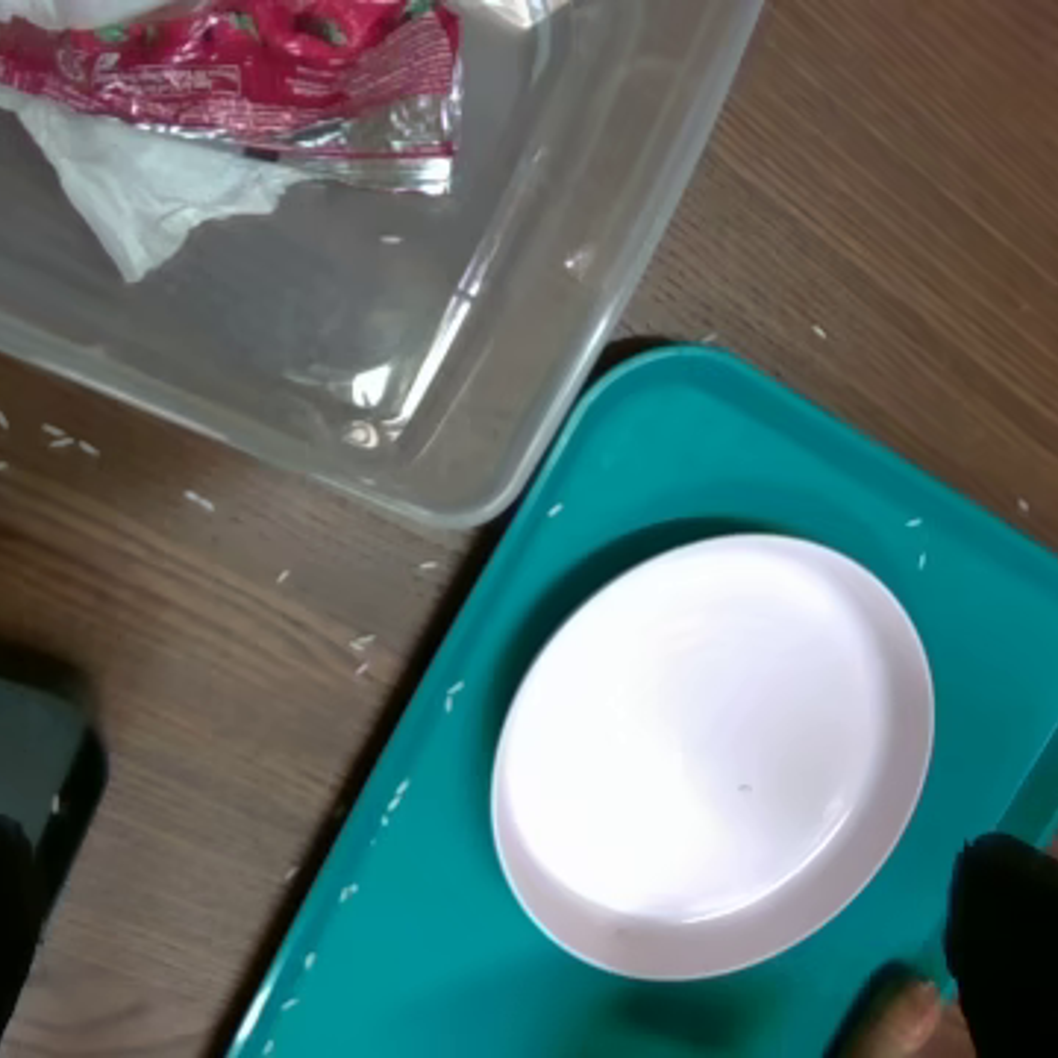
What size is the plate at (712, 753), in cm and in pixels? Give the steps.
Physical span ~ 19.2 cm
Opposite edges: (541, 929), (884, 586)
Span in the image = sqrt((884 - 541)**2 + (929 - 586)**2) = 485 px
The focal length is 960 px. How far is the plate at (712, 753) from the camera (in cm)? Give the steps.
Distance from the camera = focal length * physical span / span in the image = 960 * 19.2 / 485 = 38.0 cm
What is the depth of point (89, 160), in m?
0.263
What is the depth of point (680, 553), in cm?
35.2
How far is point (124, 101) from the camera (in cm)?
24.0
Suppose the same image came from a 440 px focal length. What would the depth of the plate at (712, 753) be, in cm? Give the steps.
Distance from the camera = focal length * physical span / span in the image = 440 * 19.2 / 485 = 17.4 cm
